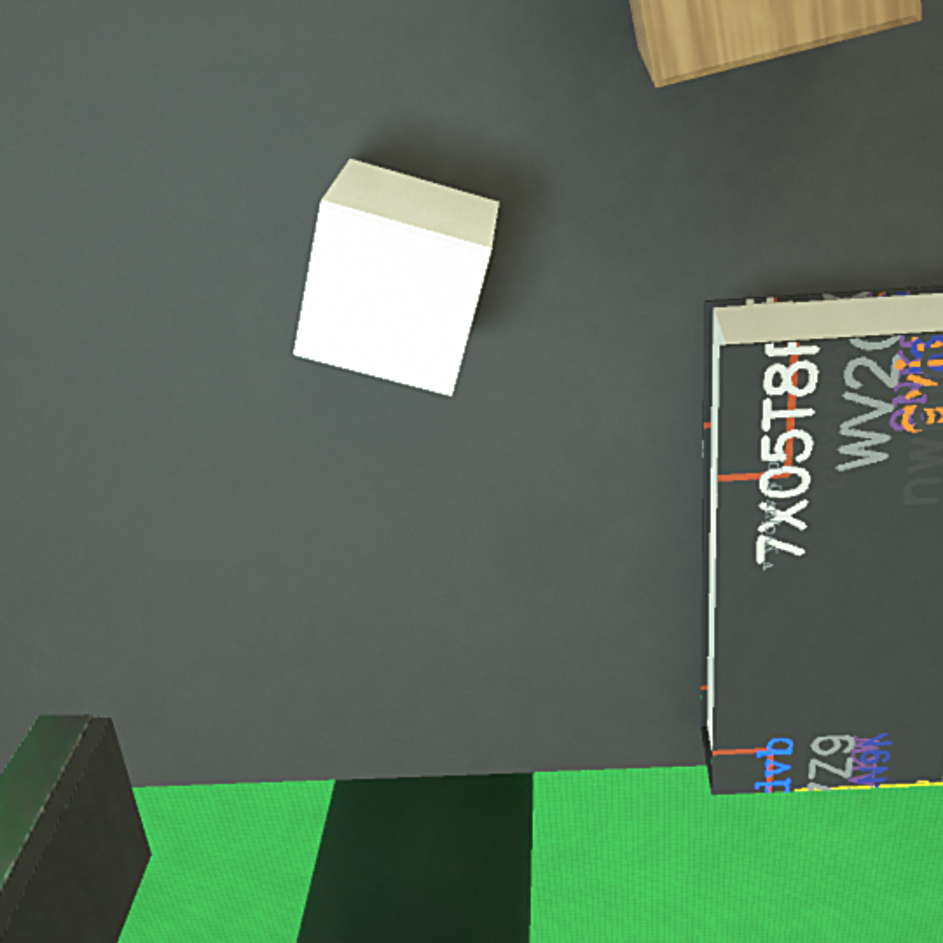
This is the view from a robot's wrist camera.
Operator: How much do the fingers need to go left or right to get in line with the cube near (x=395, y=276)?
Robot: left: 3.7 centimeters
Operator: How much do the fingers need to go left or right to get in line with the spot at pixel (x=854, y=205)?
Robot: right: 6.0 centimeters
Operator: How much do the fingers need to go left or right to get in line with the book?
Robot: right: 8.3 centimeters
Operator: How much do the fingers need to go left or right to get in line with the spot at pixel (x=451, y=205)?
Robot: left: 2.7 centimeters
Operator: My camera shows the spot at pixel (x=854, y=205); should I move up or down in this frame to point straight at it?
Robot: up
